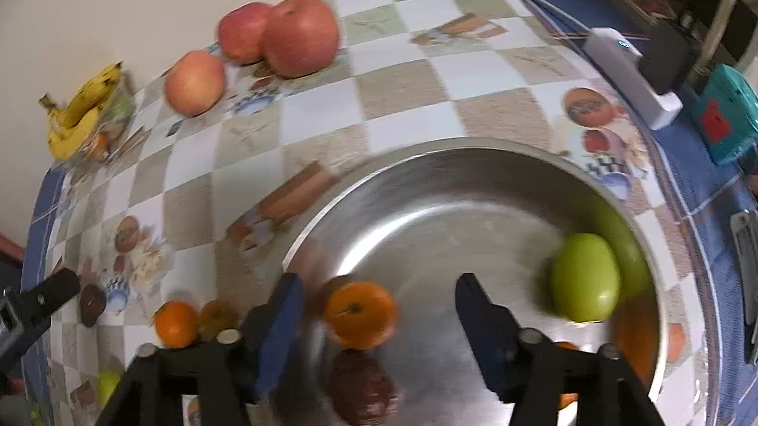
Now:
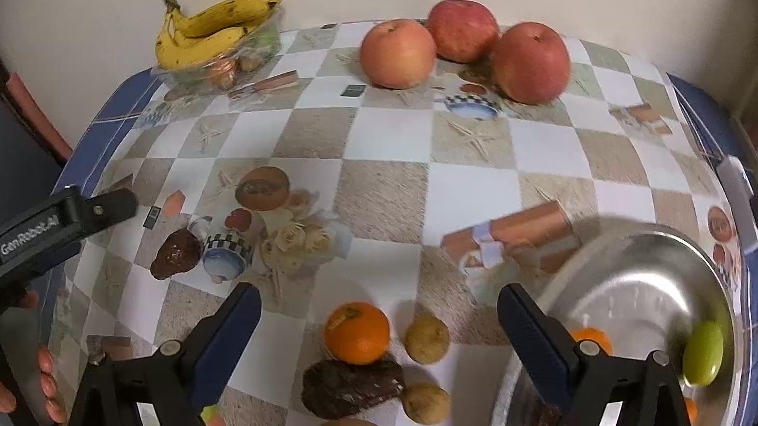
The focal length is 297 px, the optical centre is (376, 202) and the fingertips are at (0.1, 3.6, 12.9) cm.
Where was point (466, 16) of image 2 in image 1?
[238, 22]
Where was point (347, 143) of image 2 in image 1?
[165, 178]
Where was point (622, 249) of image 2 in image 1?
[376, 185]
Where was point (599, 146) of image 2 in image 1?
[380, 84]
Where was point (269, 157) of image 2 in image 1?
[127, 208]
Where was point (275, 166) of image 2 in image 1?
[130, 214]
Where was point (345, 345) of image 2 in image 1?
[165, 335]
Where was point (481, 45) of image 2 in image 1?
[260, 41]
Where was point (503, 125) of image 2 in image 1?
[276, 108]
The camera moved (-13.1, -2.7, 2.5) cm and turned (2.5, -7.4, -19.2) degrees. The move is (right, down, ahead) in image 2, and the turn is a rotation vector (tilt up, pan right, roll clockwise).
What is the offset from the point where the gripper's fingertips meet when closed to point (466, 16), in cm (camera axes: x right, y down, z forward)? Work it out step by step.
Match in image 1: (238, 22)
Lens distortion: too large to triangulate
Depth by eye ≈ 24.1 cm
Right of the camera ≈ 8.9 cm
Down from the camera ≈ -18.4 cm
Offset = (right, down, depth) - fingertips = (8.9, -18.4, 24.1) - (0.1, 3.6, 12.9) = (8.8, -22.0, 11.2) cm
If I closed now, would that point be between the fingertips? no
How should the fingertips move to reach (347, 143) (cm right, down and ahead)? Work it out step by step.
Match in image 1: (165, 178)
Lens distortion: too large to triangulate
Depth by eye ≈ 23.5 cm
Right of the camera ≈ -2.4 cm
Down from the camera ≈ -4.8 cm
Offset = (right, down, depth) - fingertips = (-2.4, -4.8, 23.5) - (0.1, 3.6, 12.9) = (-2.5, -8.4, 10.6) cm
If I closed now, would that point be between the fingertips? no
